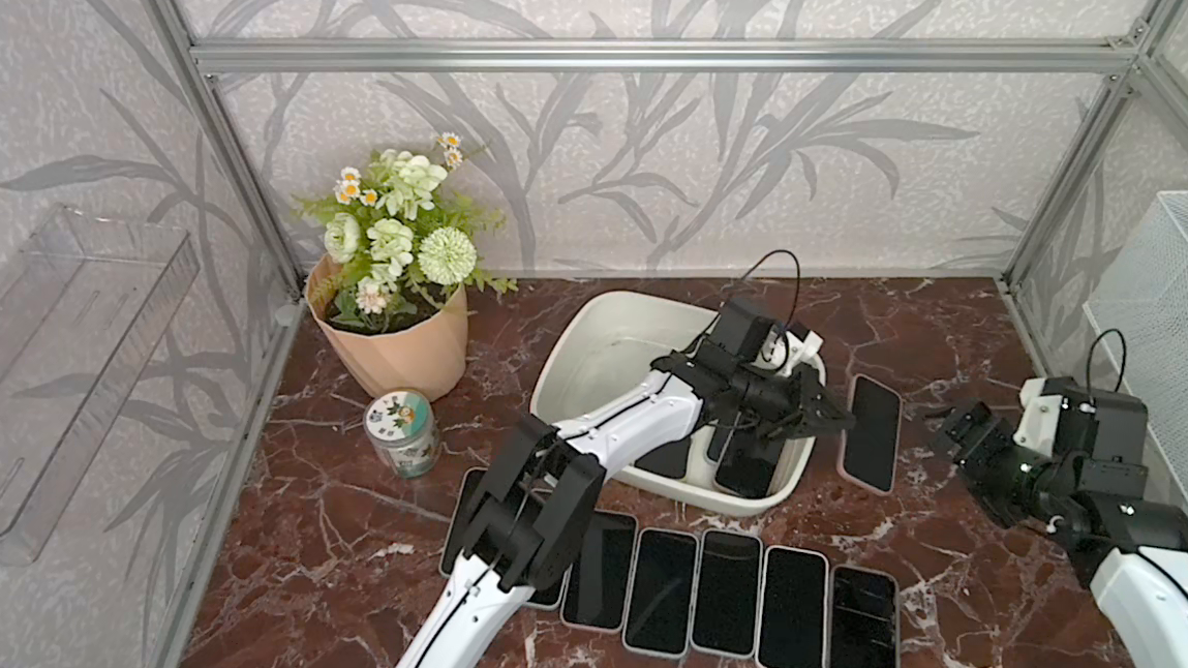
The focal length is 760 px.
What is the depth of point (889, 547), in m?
0.937
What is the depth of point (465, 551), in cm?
66.2
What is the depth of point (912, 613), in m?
0.881
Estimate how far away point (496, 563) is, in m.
0.667
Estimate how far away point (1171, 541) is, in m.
0.548
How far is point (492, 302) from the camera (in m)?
1.199
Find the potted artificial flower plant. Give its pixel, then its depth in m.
(389, 296), 0.951 m
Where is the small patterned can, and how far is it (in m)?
(401, 426), 0.950 m
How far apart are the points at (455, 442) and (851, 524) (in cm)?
52.9
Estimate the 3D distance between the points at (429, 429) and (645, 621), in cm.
44.3
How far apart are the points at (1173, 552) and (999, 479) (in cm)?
17.6
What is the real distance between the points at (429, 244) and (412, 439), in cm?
25.1
